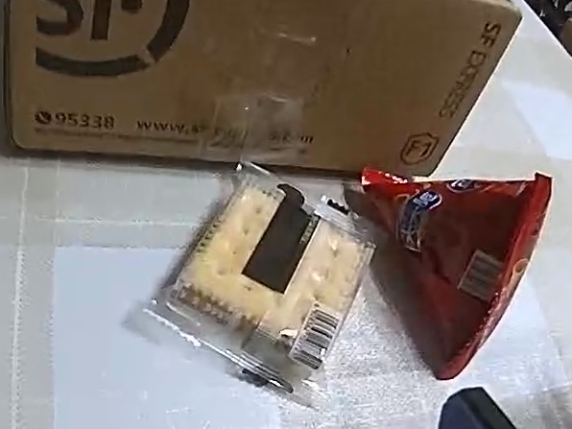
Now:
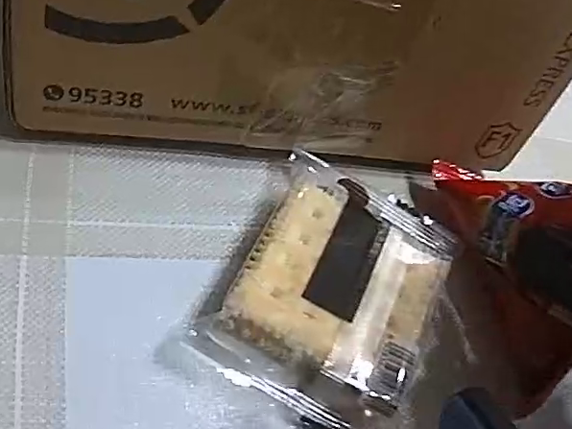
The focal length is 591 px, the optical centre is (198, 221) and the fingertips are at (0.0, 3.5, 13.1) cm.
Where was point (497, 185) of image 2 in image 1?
[414, 185]
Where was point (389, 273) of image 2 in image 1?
[317, 256]
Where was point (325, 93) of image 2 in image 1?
[263, 113]
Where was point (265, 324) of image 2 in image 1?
[211, 295]
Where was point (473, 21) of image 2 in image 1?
[378, 49]
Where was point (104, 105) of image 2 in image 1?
[83, 127]
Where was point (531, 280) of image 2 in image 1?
[444, 262]
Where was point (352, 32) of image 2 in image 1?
[280, 62]
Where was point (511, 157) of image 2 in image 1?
[436, 163]
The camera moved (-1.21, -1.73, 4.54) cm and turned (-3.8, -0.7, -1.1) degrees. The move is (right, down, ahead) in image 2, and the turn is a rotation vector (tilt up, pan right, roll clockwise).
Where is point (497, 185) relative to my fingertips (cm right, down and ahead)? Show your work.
Match in image 1: (414, 185)
Lens distortion: too large to triangulate
Estimated depth: about 20.2 cm
Right of the camera: about 11.3 cm
Down from the camera: about -1.3 cm
Offset = (right, down, depth) - fingertips = (11.3, -1.3, 20.2) - (0.0, 3.5, 13.1) = (11.3, -4.8, 7.1) cm
Between the fingers? no
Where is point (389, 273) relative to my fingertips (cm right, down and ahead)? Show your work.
Match in image 1: (317, 256)
Lens distortion: too large to triangulate
Estimated depth: about 19.3 cm
Right of the camera: about 6.5 cm
Down from the camera: about 1.8 cm
Offset = (right, down, depth) - fingertips = (6.5, 1.8, 19.3) - (0.0, 3.5, 13.1) = (6.5, -1.7, 6.2) cm
Between the fingers? no
